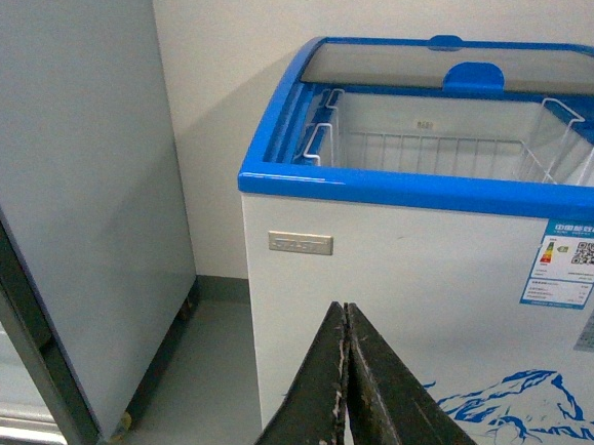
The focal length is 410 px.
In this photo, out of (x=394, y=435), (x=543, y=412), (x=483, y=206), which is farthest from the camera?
(x=543, y=412)

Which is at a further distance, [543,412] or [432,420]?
[543,412]

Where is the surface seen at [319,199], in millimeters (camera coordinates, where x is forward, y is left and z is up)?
(423, -23, 24)

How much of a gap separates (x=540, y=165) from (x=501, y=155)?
0.138m

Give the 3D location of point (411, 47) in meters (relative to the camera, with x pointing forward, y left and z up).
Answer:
(0.780, -0.219, 0.333)

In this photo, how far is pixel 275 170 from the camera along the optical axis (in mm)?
428

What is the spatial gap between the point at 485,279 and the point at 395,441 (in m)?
0.415

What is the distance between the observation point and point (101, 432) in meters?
0.836

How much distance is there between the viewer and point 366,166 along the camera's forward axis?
0.960 metres

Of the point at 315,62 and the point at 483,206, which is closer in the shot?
the point at 483,206

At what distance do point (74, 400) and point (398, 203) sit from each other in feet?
2.311

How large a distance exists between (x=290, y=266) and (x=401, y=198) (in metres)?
0.151

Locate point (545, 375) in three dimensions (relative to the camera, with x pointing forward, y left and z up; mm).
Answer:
(483, -301, -186)

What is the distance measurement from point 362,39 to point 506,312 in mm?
633

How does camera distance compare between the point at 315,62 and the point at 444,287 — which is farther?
the point at 315,62

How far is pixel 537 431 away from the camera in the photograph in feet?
1.759

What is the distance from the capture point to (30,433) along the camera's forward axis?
0.808 metres

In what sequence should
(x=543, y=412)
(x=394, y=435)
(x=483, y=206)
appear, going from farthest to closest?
(x=543, y=412)
(x=483, y=206)
(x=394, y=435)

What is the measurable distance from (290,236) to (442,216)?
6.31 inches

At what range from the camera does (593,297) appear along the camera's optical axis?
418mm

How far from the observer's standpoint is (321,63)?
689 mm

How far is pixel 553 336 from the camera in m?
0.451

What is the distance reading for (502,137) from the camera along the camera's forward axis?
2.858 feet
